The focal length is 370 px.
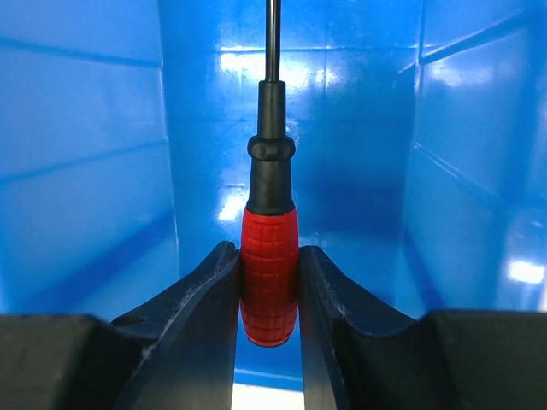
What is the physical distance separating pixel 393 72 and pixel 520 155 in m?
0.11

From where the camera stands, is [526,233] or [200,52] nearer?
[526,233]

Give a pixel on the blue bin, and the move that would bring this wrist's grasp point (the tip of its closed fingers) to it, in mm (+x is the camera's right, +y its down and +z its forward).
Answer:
[62,162], offset (-72, -33, -21)

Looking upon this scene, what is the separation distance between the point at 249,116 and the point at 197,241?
7.8cm

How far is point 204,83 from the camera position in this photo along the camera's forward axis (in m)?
0.19

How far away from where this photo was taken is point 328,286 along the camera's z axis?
95mm

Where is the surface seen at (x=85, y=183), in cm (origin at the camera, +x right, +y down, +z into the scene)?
(-7.1, -0.8, 14.1)

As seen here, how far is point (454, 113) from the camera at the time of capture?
128mm

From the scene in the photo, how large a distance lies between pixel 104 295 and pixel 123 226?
3.1cm

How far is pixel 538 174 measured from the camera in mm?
74

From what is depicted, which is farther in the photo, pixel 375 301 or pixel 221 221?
pixel 221 221

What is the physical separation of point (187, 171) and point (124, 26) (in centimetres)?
7.6

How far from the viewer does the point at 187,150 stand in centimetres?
20.0

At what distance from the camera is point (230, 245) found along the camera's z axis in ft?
0.45

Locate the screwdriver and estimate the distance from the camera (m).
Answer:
(267, 248), 0.123 m

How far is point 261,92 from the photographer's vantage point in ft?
0.38

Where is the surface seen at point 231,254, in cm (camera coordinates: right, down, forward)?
(-1.4, 1.7, 12.8)

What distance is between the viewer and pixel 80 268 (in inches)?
5.55

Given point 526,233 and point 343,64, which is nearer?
point 526,233
